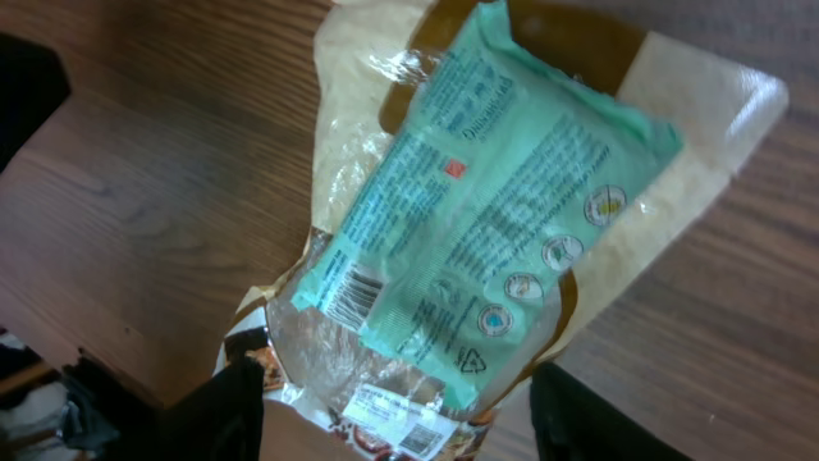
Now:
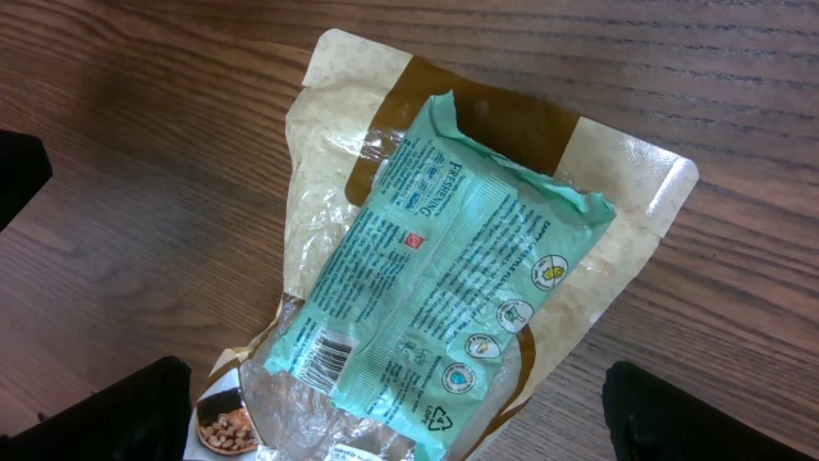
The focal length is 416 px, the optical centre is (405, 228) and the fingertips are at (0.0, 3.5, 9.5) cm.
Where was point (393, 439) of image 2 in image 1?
[421, 382]
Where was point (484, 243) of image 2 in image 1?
[532, 172]
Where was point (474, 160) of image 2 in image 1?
[526, 76]
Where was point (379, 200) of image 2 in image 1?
[417, 120]
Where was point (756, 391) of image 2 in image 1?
out of view
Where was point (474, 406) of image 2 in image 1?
[509, 350]
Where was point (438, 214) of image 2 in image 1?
[483, 137]
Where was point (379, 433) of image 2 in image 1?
[407, 375]
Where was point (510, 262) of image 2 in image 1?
[561, 193]
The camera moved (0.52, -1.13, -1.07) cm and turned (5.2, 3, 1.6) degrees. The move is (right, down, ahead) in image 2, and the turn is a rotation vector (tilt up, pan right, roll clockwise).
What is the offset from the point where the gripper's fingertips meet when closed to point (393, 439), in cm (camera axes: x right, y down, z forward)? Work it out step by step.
Match in image 1: (421, 382)
Lens distortion: small, but the shift is too small to rely on once the turn is undone
Depth by eye ≈ 18.0 cm
Right of the camera = (x - centre x) · depth / focal length = (393 - 405) · 18.0 / 416 = -0.5 cm
Down from the camera = (y - centre y) · depth / focal length = (439 - 228) · 18.0 / 416 = 9.1 cm
From the fingertips = (right, down, depth) - fingertips = (-0.5, 9.1, 18.0) - (0.0, 3.5, 9.5) = (-0.5, 5.6, 8.5) cm
Would closing now pinch that exact spot? no
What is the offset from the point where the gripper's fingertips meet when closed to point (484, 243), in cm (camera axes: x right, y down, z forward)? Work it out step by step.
Match in image 1: (532, 172)
Lens distortion: small
With the camera's turn undone = (532, 172) rotated by (-5.2, -3, -1.6) degrees = (507, 207)
Disparity in y = 207 - 243 = -36 px
Pixels from centre = 207 - 228 = -21 px
Depth = (focal length · move down - pixels from centre · move ahead) / disparity = (416 · (-1.13) - (-21) · (-1.07)) / (-36) = (-470.08 - 22.47) / (-36) = -492.55 / (-36) = 13.7 cm
Right of the camera = (x - centre x) · depth / focal length = (484 - 405) · 13.7 / 416 = 2.6 cm
Down from the camera = (y - centre y) · depth / focal length = (243 - 228) · 13.7 / 416 = 0.5 cm
From the fingertips = (right, down, depth) - fingertips = (2.6, 0.5, 13.7) - (0.0, 3.5, 9.5) = (2.6, -3.0, 4.2) cm
Would closing now pinch that exact spot? no
